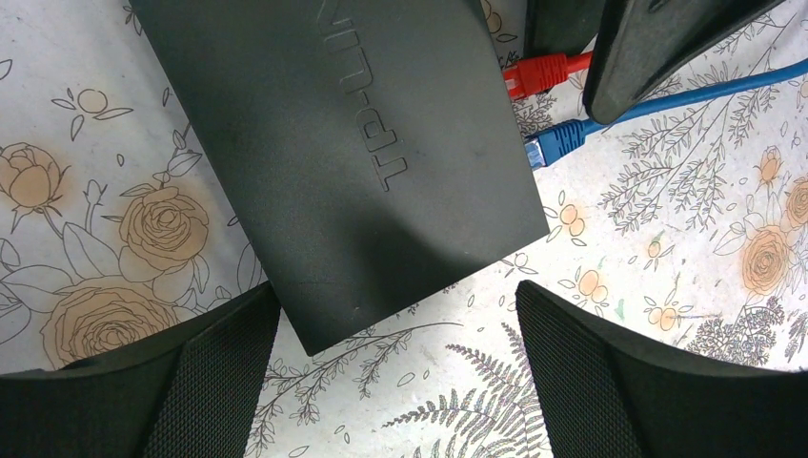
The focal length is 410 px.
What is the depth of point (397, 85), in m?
0.129
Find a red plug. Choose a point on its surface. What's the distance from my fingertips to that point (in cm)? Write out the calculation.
Where the fingertips would meet: pixel (399, 285), depth ~ 14.9 cm
Red plug: pixel (542, 72), depth ~ 15.7 cm
Forward = object depth - fingertip depth = 15.7 - 14.9 = 0.8 cm
Right of the fingertips ~ 5.5 cm
Down from the fingertips ~ -8.1 cm
Distance = sqrt(forward**2 + right**2 + down**2) = sqrt(0.8**2 + 5.5**2 + (-8.1)**2) = 9.8 cm
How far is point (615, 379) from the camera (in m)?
0.080
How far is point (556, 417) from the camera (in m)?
0.110
